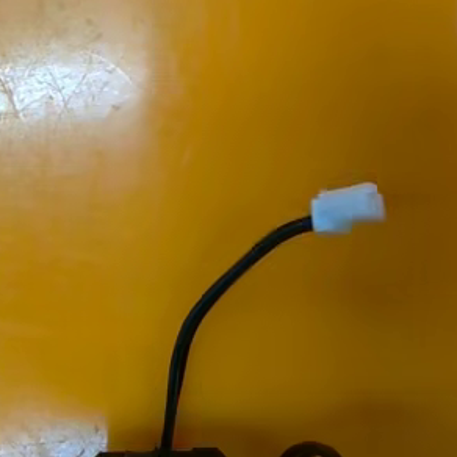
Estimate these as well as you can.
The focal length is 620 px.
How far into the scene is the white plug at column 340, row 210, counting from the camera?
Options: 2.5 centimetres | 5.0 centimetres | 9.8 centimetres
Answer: 9.8 centimetres
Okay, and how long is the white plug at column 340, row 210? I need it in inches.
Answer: 0.5 inches
